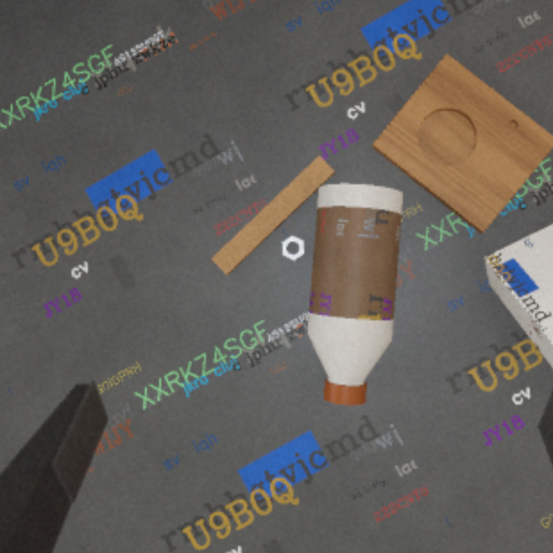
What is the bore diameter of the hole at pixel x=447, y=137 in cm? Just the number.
4.4

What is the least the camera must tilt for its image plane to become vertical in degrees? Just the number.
81

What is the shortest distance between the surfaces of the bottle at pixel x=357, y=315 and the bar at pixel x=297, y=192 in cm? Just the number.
1.1

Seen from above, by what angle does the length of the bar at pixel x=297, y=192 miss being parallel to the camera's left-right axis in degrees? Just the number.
43

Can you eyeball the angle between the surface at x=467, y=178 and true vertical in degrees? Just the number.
90

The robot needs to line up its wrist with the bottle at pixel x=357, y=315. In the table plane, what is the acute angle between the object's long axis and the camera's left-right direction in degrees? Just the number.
85

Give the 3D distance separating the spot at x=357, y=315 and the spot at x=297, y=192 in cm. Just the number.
11.4

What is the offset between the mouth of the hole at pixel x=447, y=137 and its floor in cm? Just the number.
0.6

